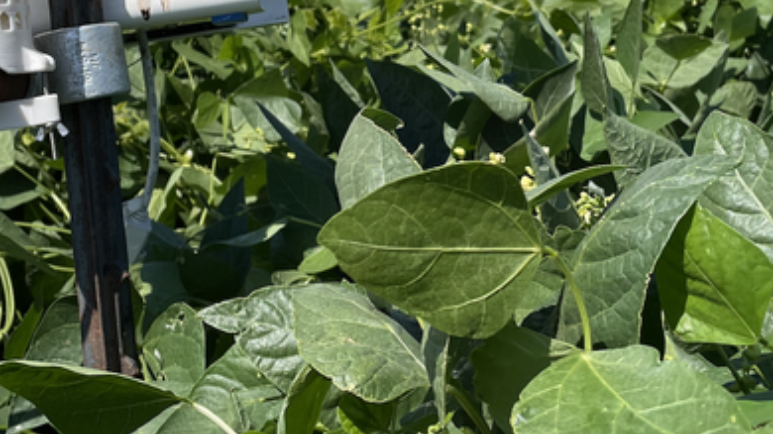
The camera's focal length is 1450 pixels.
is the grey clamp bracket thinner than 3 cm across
No.
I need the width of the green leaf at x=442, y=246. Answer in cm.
6.7 cm.
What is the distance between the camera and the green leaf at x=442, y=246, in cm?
60.1 cm.
